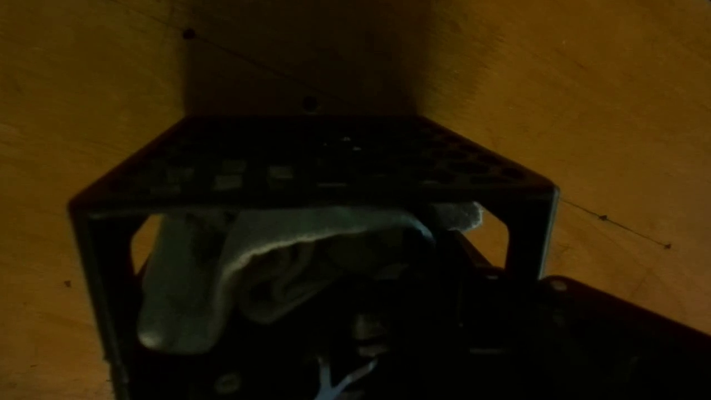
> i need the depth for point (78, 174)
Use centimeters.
22.6
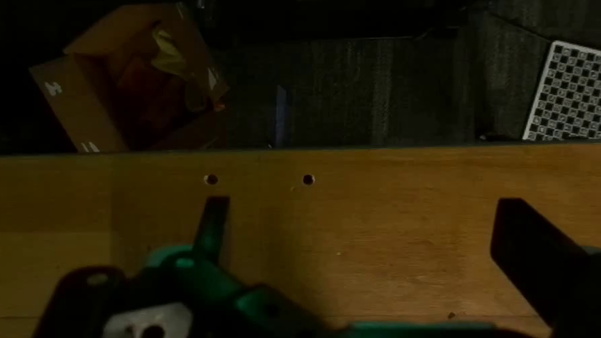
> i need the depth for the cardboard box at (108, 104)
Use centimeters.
115.5
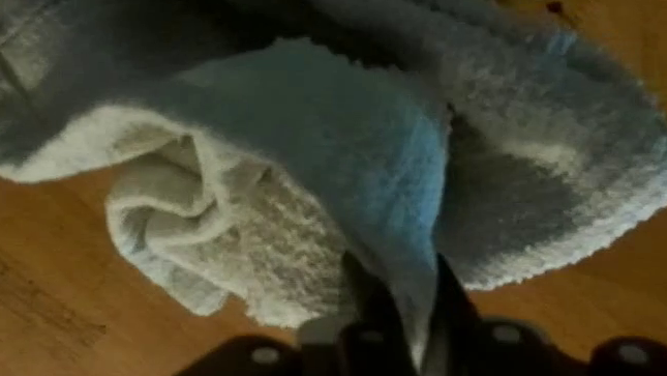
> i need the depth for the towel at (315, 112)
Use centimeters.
15.5
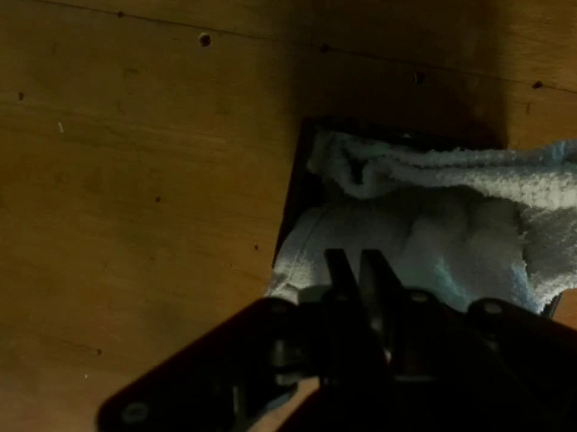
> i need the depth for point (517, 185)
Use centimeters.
17.8
